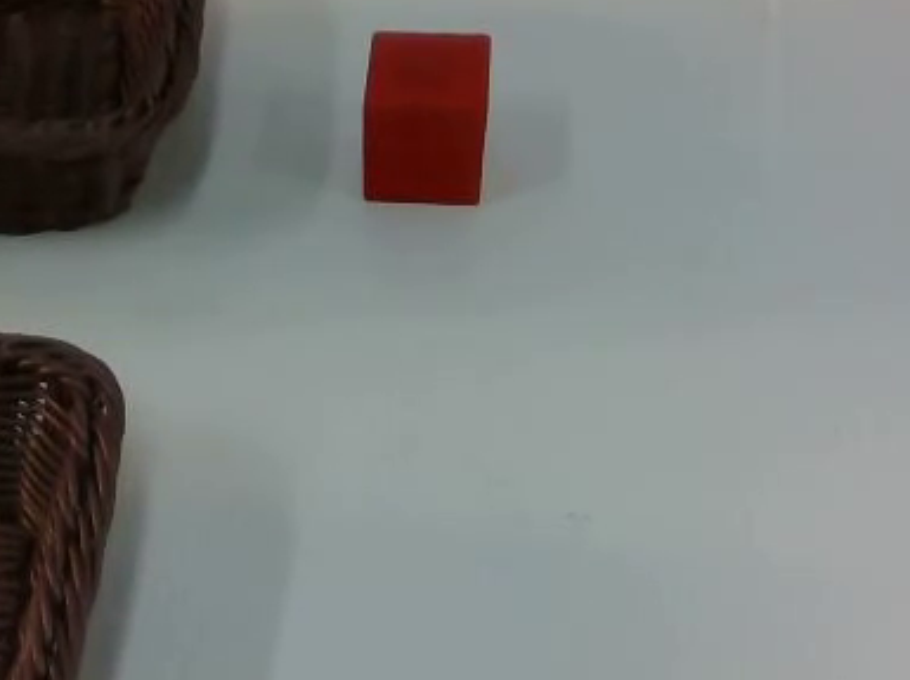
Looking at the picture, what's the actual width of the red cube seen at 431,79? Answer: 4.7 cm.
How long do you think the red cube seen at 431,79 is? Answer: 6.7 cm.
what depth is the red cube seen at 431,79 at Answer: 57.0 cm.
